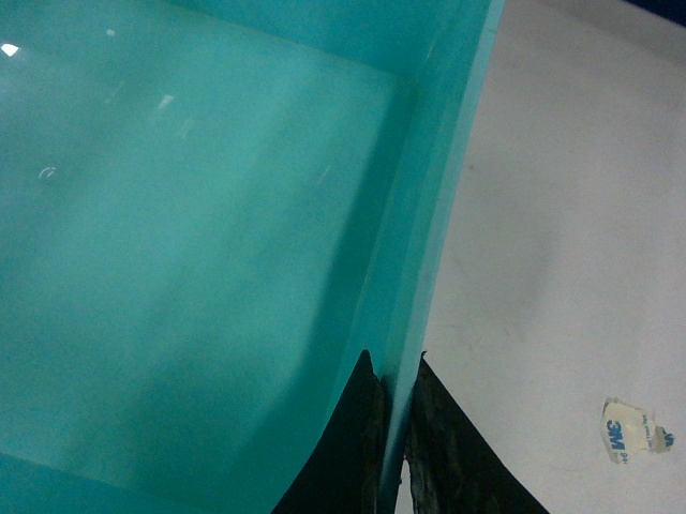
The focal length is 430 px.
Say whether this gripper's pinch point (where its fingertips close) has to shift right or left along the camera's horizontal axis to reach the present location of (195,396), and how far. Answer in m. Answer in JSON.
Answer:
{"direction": "left", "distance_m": 0.076}

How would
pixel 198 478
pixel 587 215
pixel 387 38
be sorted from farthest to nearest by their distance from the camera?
pixel 587 215
pixel 387 38
pixel 198 478

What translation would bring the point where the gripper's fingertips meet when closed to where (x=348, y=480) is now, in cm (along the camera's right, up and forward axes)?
(-0.9, -0.9, -3.8)

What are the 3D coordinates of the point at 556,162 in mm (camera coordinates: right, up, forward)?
(116, 59, 244)

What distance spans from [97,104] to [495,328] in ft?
0.75

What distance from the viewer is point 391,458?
7.8 centimetres

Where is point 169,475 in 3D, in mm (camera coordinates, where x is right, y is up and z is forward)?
(-74, -85, 173)

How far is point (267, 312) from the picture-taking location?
0.20 metres

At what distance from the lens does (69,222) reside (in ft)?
0.65

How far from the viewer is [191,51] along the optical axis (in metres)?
0.23

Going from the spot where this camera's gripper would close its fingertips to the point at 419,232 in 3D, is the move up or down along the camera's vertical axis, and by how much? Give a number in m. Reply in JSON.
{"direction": "up", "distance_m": 0.030}

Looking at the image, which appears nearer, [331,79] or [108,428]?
[108,428]

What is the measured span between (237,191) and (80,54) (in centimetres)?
11.1

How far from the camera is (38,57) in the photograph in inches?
8.44

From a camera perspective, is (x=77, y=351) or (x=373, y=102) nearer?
(x=77, y=351)

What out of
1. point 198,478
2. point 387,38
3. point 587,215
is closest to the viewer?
point 198,478

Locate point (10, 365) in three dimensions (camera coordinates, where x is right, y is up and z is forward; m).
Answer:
(-0.143, -0.042, 0.178)

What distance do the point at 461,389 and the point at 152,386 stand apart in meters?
0.14

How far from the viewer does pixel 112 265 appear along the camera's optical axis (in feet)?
0.64

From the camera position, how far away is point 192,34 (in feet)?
0.76

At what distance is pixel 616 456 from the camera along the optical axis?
0.20 m

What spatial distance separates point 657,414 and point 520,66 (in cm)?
20.5

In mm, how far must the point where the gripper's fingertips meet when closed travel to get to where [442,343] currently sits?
107

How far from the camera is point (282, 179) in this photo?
214 millimetres

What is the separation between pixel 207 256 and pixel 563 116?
218mm

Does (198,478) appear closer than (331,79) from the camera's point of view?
Yes

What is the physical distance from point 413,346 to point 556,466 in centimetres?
15.0
